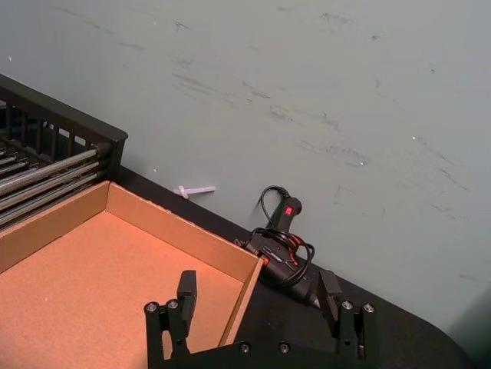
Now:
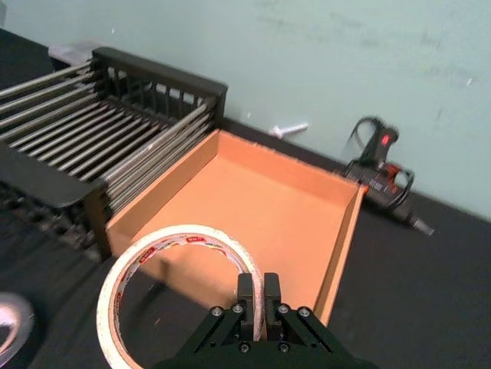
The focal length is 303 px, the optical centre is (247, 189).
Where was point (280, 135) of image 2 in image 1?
[185, 196]
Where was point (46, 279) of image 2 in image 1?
out of view
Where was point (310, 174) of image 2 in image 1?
[207, 241]
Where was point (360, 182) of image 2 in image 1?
[260, 254]
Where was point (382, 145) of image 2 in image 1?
[285, 216]
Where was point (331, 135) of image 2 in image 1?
[237, 201]
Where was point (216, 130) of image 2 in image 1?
[106, 181]
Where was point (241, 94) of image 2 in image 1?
[147, 148]
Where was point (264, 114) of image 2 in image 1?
[170, 171]
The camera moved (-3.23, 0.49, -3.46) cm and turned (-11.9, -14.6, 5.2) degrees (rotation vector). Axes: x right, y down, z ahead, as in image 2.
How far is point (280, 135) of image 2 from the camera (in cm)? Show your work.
Same point in image 1: (185, 196)
Lens distortion: small
Without the rotation = (185, 196) rotated by (11.9, 14.6, -5.2) degrees = (261, 135)
Parallax in x = 261 - 280 = -19 px
Pixels from centre = 261 - 247 = 14 px
Depth = (focal length * move right - pixels from centre * move ahead) / parallax = (303 * (-3.23) - 14 * (-3.46)) / (-19) = (-978.69 - (-48.44)) / (-19) = -930.25 / (-19) = 49.0 cm
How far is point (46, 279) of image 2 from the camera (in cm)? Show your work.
Same point in image 1: out of view, so can't triangulate
Depth ~ 26.0 cm
